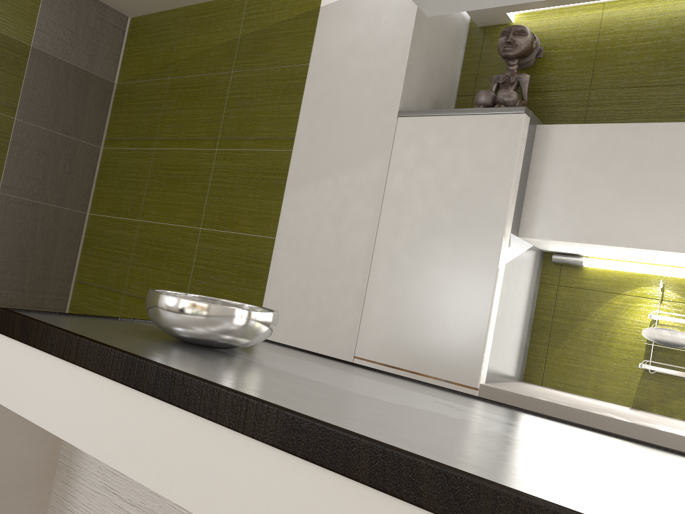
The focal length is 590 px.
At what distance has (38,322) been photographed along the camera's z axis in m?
1.23

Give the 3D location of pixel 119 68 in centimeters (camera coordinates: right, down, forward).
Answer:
(-139, -117, 369)

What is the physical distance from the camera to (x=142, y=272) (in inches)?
128

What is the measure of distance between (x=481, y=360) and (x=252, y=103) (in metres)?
1.70

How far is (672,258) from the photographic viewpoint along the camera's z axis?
2.02 meters

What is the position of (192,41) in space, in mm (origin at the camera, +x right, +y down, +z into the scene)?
(-833, -1198, 3305)

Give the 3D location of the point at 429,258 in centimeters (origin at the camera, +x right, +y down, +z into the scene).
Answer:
(33, 1, 225)

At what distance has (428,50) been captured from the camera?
2.58 meters

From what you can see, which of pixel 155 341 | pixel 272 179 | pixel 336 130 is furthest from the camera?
pixel 272 179

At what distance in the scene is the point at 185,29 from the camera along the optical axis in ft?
11.0

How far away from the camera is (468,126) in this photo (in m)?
2.25

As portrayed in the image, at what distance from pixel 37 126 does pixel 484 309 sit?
2.70 meters

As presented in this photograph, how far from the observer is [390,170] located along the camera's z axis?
2418 mm

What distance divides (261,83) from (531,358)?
1802 mm

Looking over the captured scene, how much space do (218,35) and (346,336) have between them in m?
1.83

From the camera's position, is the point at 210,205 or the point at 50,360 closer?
the point at 50,360

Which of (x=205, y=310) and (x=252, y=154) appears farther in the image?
(x=252, y=154)

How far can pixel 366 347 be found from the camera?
2.35 metres

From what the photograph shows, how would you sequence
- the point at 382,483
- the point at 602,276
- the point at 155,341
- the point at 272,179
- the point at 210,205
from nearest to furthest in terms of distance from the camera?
the point at 382,483
the point at 155,341
the point at 602,276
the point at 272,179
the point at 210,205

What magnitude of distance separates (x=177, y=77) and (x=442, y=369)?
226 cm

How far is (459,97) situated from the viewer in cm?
282

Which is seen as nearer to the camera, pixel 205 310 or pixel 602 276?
pixel 205 310

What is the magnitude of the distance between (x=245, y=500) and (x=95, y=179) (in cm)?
323
